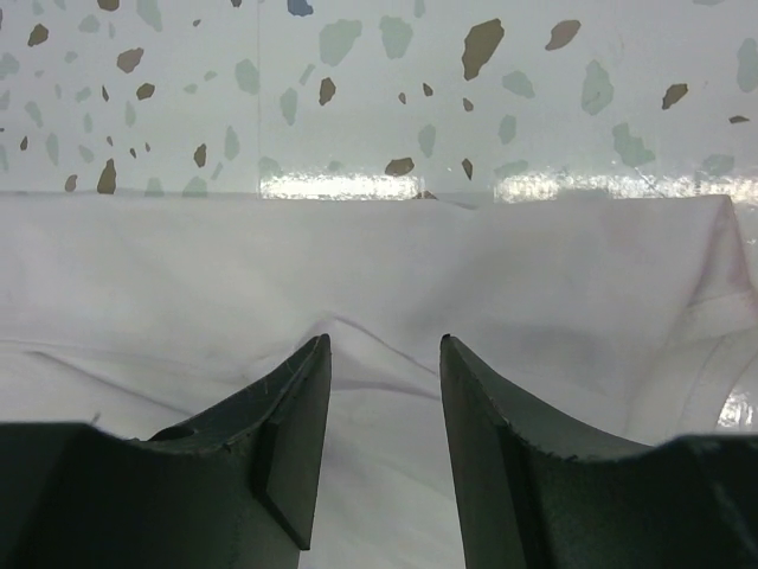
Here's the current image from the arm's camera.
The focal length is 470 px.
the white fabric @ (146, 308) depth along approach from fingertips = 0.091 metres.
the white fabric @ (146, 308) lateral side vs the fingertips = Left.
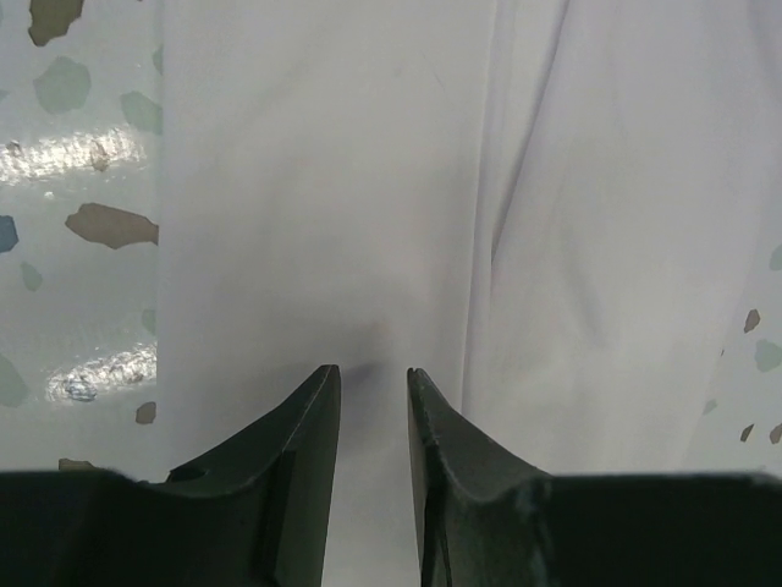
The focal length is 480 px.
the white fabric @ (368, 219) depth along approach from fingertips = 0.045 metres.
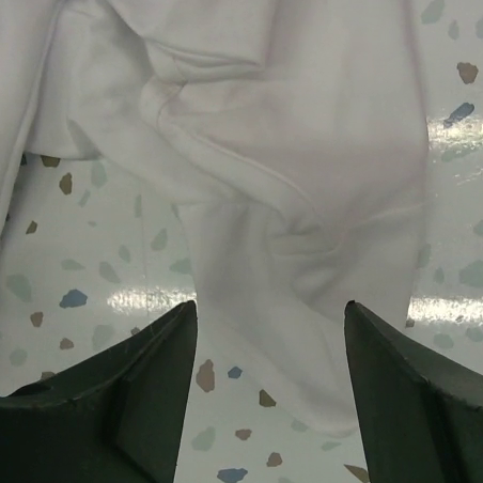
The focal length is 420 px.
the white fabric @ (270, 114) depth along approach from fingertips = 0.117 metres.
